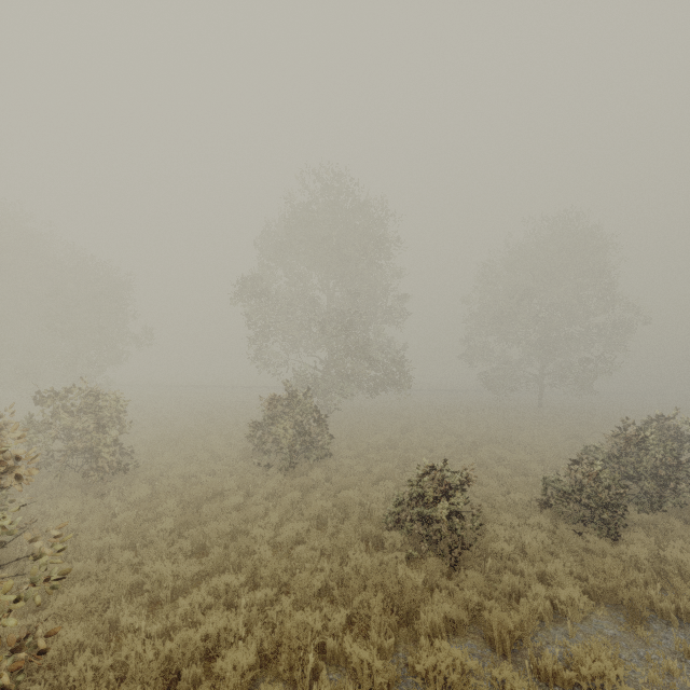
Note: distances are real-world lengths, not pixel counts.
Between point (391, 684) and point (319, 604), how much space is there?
2.08 meters

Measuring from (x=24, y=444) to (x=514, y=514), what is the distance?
14870 millimetres

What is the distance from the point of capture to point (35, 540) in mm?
4977

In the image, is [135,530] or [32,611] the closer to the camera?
[32,611]

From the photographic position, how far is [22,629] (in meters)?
3.96

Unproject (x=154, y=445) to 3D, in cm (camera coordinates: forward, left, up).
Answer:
(1561, 861, -456)

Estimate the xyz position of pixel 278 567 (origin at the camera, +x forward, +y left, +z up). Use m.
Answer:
(7.07, 1.36, -4.56)

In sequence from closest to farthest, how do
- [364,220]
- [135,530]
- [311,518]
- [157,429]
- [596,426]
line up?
[135,530]
[311,518]
[157,429]
[364,220]
[596,426]

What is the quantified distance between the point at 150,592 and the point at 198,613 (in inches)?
73.1

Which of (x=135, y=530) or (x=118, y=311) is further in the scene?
(x=118, y=311)

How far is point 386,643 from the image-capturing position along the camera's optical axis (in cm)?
547

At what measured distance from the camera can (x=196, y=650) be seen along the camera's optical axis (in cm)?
529

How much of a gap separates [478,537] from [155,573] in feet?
23.6

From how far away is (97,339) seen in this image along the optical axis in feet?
91.7

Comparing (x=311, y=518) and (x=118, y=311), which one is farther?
(x=118, y=311)

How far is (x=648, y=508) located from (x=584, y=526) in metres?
2.46

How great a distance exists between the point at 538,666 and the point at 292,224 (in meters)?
23.4

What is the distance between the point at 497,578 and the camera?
7344 millimetres

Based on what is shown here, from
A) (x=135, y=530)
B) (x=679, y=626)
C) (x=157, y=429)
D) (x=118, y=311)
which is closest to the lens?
(x=679, y=626)

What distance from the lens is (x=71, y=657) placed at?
209 inches
